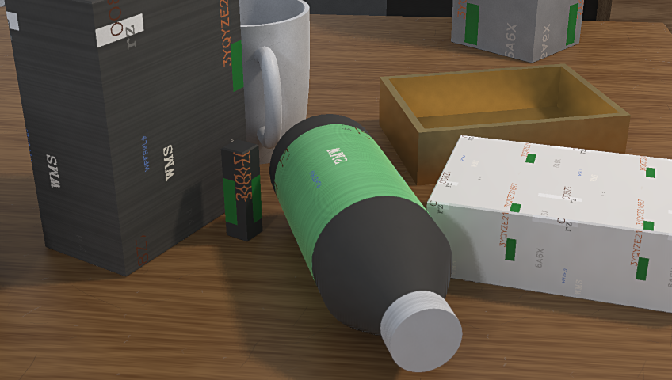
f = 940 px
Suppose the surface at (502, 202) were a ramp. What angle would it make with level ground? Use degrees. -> 0 degrees
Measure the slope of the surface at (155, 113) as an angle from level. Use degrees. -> 90 degrees
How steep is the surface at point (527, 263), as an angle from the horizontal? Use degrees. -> 90 degrees
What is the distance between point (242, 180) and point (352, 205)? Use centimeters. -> 9.3cm
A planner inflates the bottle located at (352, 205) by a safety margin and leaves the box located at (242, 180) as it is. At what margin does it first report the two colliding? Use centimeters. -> 0.7cm
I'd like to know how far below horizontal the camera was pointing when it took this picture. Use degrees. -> 27 degrees
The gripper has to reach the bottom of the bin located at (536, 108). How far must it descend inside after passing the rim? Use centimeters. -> 3.0cm
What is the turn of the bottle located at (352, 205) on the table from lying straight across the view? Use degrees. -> 75 degrees
